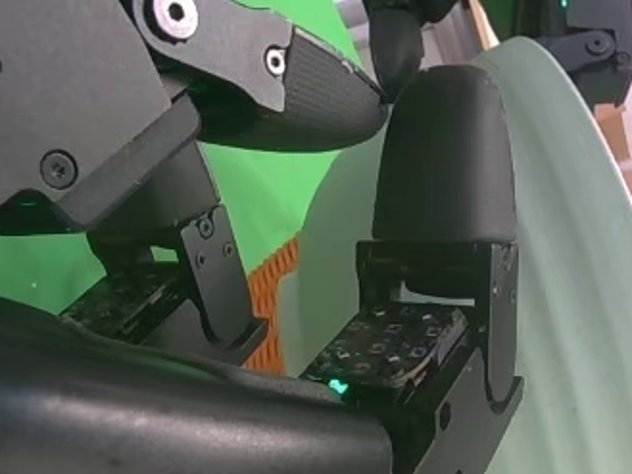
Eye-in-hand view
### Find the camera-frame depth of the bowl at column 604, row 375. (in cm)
approx. 17 cm

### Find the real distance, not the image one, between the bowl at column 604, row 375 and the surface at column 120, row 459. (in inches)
approx. 5 in

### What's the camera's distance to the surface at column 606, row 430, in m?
approx. 0.16 m

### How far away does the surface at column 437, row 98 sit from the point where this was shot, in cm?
approx. 16 cm

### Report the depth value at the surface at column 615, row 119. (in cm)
approx. 229 cm

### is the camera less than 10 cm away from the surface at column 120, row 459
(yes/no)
yes

